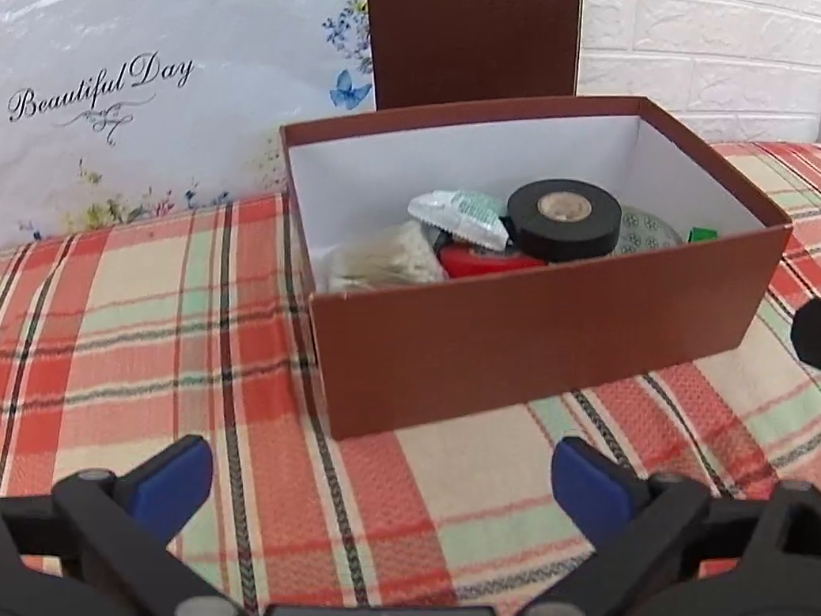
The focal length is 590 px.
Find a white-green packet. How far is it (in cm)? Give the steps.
Position in the image: (462, 217)
Edges: (413, 197), (506, 229)
Span in the image = √((506 - 413)² + (229 - 197)²) = 98 px
Physical span ≈ 6.5 cm
Depth = focal length × physical span / span in the image = 590 × 6.5 / 98 = 39.1 cm
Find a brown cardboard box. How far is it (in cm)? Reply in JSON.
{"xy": [537, 336], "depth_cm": 28.7}
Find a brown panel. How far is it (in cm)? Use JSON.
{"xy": [474, 12], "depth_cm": 47.2}
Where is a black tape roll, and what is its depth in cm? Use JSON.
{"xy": [562, 221], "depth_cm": 35.5}
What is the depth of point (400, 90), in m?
0.504
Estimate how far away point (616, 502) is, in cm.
10.7
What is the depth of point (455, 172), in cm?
42.1
